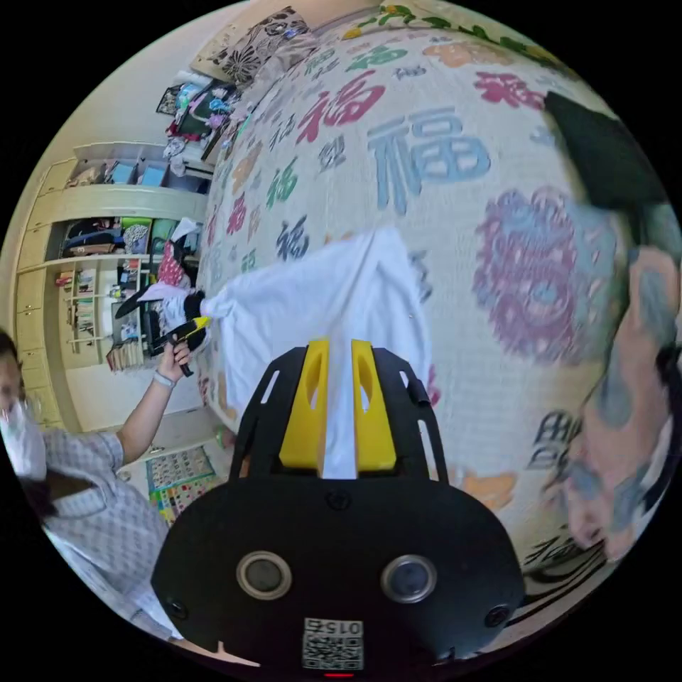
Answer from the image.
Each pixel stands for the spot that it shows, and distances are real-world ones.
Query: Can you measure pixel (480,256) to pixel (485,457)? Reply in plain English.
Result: roughly 0.171 meters
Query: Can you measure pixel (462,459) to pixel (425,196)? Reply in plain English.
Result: roughly 0.242 meters
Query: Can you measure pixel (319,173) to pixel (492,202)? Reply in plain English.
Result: roughly 0.217 meters
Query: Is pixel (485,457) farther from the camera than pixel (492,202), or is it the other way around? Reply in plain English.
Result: My answer is pixel (485,457).
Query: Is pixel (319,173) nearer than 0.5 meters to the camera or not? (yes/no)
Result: yes
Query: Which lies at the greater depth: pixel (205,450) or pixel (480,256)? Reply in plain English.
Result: Pixel (205,450) is the farther one.
